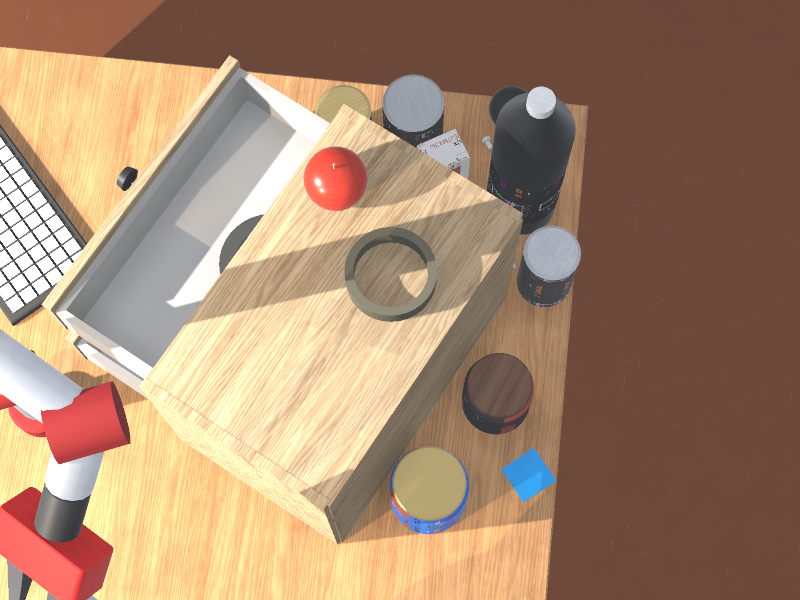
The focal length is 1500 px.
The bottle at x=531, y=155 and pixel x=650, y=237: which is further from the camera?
Pixel x=650, y=237
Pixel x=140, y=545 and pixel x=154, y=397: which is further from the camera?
Pixel x=140, y=545
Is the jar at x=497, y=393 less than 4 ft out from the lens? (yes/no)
No
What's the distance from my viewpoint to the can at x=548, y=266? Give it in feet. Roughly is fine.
About 6 ft
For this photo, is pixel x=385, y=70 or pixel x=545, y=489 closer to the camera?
Pixel x=545, y=489
